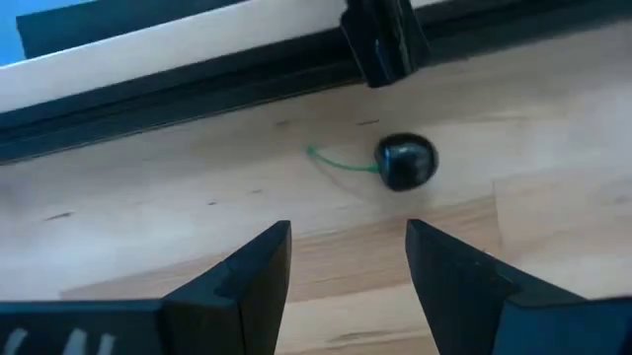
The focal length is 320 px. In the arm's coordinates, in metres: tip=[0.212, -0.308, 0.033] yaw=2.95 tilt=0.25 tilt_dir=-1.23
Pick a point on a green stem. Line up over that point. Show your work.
Green stem: at (361, 168)
Where the gripper would land: (356, 205)
Error right in the image ≈ 0.003 m
Error up in the image ≈ 0.018 m
Image right, in the arm's axes = (cos(yaw), sin(yaw)) = (cos(2.95), sin(2.95)) = (-0.982, 0.190)
Image up, in the arm's axes = (-sin(yaw), cos(yaw)) = (-0.190, -0.982)
Move = error right · image right + error up · image up = 0.003 · (-0.982, 0.190) + 0.018 · (-0.190, -0.982) = (-0.006, -0.017) m
Target = tip + move = (0.212, -0.308) + (-0.006, -0.017) = (0.206, -0.325) m
Length of the move = √((-0.006)² + (-0.017)²) = 0.018 m
Lined up before moving (within 0.02 m)? 0.018 < 0.02, so yes
